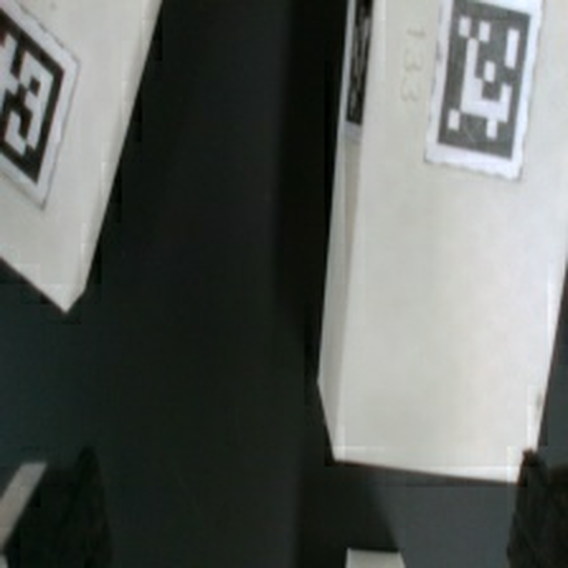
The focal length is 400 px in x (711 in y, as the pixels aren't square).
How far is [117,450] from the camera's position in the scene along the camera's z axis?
13.7cm

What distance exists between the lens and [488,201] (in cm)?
10.4

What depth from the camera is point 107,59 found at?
107 mm

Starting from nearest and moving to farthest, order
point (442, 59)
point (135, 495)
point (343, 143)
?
point (442, 59) < point (343, 143) < point (135, 495)

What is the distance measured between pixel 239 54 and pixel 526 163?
81mm

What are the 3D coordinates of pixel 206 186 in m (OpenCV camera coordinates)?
(-0.026, -0.017, 0.127)

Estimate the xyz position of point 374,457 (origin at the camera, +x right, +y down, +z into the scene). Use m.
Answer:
(0.024, 0.028, 0.111)

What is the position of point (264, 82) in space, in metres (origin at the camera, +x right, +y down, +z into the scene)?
(-0.007, -0.034, 0.124)

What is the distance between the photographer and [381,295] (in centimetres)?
10.5

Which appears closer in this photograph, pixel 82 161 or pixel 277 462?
pixel 82 161

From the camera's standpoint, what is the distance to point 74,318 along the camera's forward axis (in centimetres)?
12.9

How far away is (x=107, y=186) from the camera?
11.5 cm

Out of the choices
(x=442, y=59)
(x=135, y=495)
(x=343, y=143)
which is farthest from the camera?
(x=135, y=495)

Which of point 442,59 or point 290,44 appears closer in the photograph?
point 442,59

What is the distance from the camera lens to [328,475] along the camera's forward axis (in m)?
0.145

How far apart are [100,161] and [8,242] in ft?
0.095

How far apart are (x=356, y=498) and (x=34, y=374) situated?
4.42 inches

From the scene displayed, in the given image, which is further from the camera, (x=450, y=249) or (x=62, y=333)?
(x=62, y=333)

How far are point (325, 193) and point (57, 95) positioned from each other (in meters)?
0.079

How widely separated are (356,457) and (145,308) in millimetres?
72

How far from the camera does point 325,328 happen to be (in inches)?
5.10

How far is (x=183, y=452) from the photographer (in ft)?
0.456

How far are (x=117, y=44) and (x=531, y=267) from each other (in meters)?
0.115
